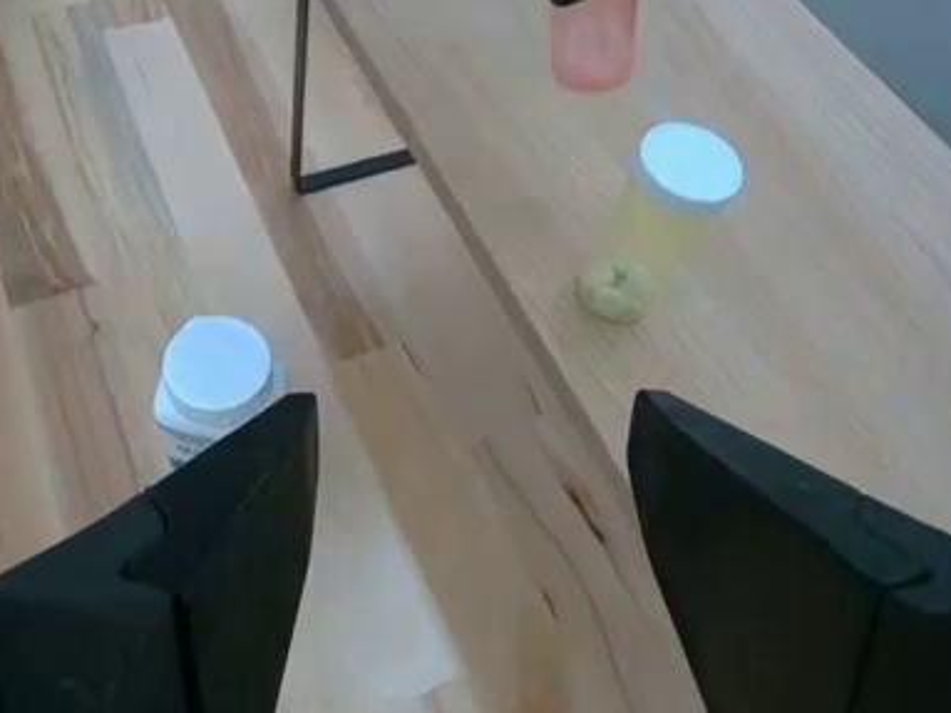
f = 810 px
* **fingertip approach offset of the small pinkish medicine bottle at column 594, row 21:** 0.12 meters
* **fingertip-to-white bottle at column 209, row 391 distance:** 0.20 meters
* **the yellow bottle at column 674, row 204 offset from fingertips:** 0.06 meters to the right, 0.01 meters up, 0.10 meters forward
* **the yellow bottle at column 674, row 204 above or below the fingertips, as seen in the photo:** above
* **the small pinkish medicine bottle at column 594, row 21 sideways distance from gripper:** 0.04 meters to the right
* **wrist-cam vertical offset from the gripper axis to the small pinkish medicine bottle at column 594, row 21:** 0.05 meters up
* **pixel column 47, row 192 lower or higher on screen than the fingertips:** higher
